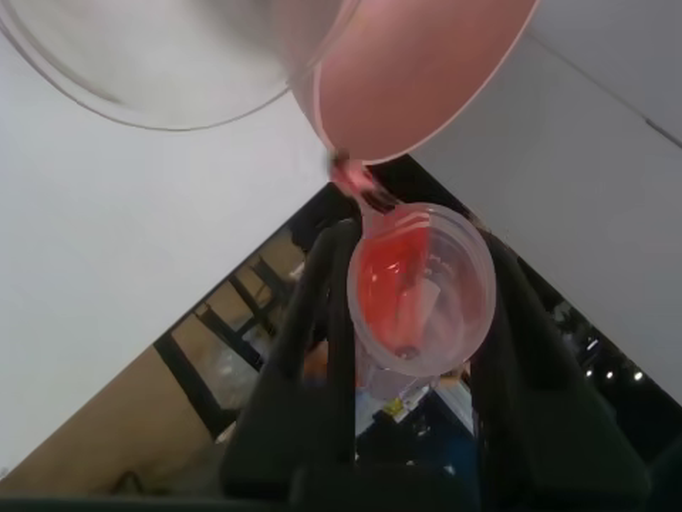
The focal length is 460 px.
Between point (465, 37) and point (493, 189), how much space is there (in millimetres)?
286

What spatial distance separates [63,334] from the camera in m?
0.31

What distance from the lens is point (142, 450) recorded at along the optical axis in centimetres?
174.1

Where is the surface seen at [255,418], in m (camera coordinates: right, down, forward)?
(-0.013, 0.025, 0.073)

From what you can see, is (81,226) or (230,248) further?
(230,248)

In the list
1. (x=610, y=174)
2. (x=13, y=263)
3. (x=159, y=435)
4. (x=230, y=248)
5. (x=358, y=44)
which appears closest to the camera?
(x=13, y=263)

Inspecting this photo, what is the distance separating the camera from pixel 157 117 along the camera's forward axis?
234 mm

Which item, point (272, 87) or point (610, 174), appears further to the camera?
point (610, 174)

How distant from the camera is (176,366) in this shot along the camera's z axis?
808 millimetres

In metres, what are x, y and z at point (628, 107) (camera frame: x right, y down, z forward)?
(0.230, -0.119, 0.354)

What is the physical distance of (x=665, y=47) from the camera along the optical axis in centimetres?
28.6

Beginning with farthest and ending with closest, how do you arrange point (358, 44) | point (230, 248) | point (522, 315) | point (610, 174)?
point (610, 174), point (230, 248), point (358, 44), point (522, 315)

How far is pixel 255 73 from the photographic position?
25.4 cm

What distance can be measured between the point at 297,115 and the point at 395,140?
0.07 metres

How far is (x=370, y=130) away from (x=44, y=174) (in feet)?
0.53

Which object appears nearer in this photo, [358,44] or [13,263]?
[13,263]

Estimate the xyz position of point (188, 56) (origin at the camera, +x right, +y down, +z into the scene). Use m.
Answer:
(-0.071, -0.094, 0.221)

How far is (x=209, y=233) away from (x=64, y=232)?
101 millimetres

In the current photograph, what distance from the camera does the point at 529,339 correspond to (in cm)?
8.3

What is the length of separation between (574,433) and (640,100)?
0.36 m

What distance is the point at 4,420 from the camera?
0.33m

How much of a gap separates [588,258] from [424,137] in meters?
0.29

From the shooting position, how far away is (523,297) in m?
0.09
